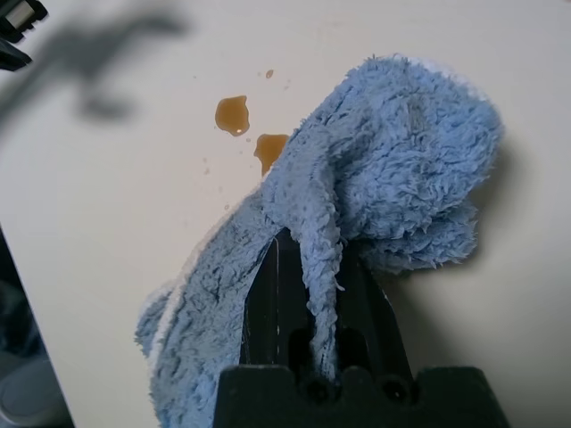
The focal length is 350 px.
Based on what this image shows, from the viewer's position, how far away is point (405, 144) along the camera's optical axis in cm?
10.3

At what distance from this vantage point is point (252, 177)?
190 mm

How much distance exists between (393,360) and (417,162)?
0.057 m

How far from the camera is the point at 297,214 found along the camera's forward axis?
0.326ft

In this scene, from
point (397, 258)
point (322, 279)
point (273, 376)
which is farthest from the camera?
point (397, 258)

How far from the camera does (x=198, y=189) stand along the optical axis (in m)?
0.205

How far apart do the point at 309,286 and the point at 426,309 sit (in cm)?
7.1

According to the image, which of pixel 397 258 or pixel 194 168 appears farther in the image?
pixel 194 168

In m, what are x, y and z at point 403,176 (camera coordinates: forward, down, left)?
(0.103, -0.011, -0.036)

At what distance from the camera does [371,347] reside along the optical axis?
0.076m

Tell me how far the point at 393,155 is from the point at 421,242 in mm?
34

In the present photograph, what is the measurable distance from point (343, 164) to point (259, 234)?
36 millimetres

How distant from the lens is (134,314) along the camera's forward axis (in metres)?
0.192

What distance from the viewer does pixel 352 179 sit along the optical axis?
107 millimetres

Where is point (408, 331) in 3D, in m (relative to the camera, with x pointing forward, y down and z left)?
(0.136, 0.046, -0.049)

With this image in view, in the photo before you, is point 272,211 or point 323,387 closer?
point 323,387

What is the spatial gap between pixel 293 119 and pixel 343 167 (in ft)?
0.325

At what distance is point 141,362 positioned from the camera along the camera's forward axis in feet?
0.586

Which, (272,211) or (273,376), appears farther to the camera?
(272,211)

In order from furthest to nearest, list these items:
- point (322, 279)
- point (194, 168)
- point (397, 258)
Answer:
point (194, 168), point (397, 258), point (322, 279)

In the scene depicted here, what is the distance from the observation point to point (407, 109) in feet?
0.339

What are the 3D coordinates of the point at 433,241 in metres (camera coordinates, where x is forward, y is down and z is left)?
(0.119, 0.009, -0.052)
